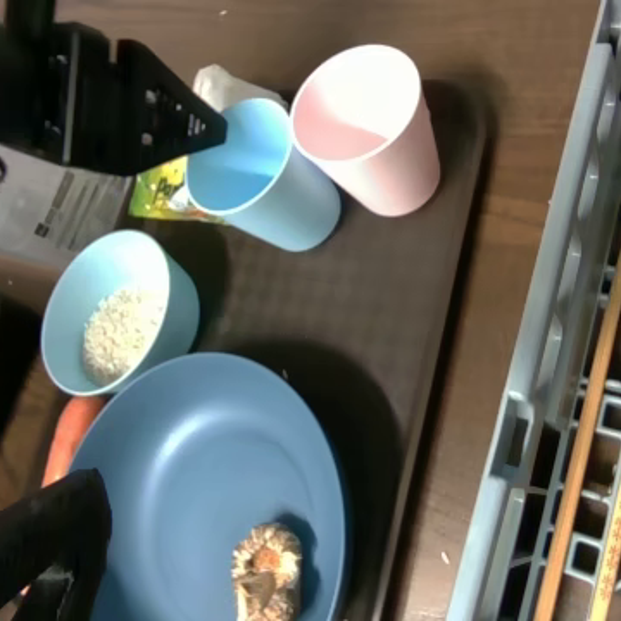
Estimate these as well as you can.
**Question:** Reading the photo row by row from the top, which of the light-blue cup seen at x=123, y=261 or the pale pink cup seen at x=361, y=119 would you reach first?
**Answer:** The pale pink cup.

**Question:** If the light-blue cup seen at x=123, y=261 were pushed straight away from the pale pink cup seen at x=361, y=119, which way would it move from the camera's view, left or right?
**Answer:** Left.

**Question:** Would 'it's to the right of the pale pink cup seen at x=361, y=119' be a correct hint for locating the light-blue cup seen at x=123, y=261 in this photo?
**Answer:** No.

